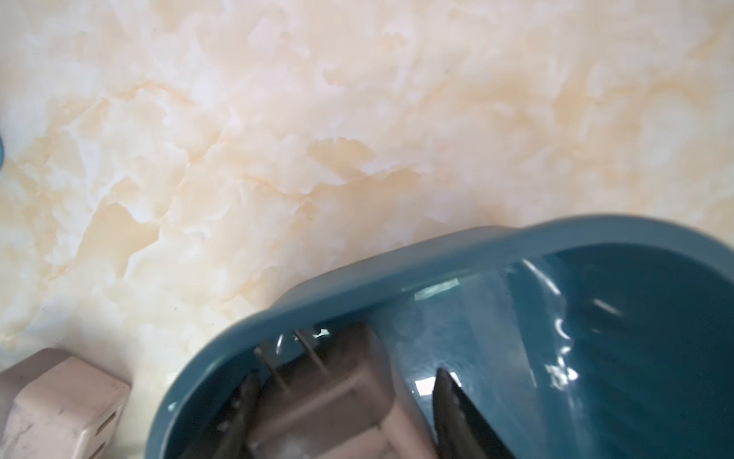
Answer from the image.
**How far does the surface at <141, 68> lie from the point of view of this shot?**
About 4.6 in

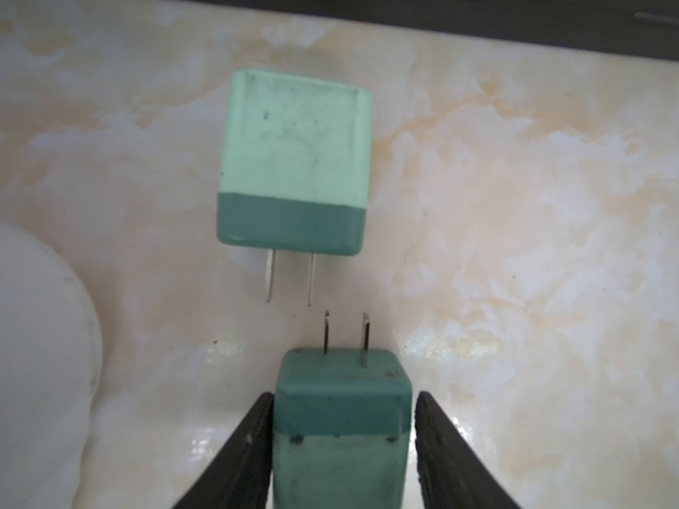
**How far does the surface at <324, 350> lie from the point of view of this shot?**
About 4.1 in

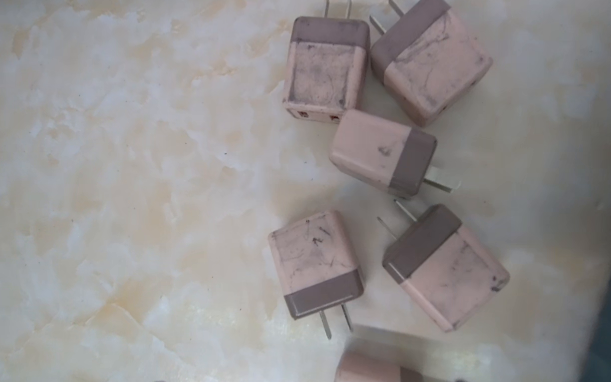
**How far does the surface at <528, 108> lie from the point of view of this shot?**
About 7.1 in

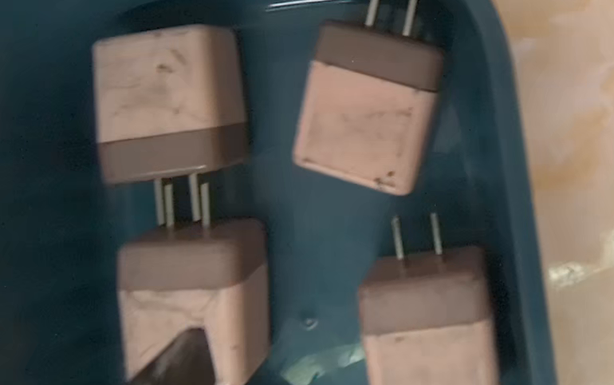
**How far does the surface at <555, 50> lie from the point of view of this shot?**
About 6.7 in

